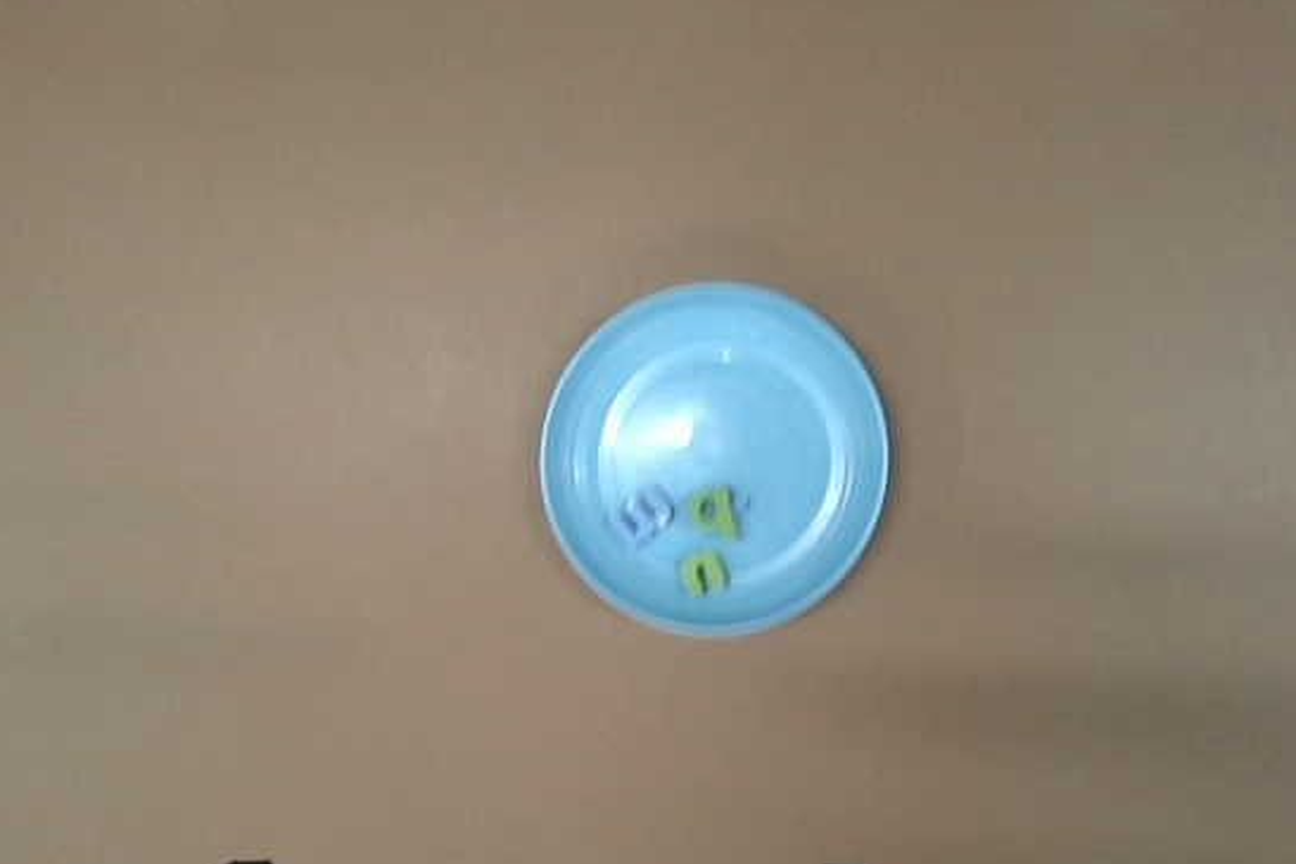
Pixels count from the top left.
The true width of the blue plate is 19.8 cm.
The blue plate lies at roughly 54.5 cm from the camera.
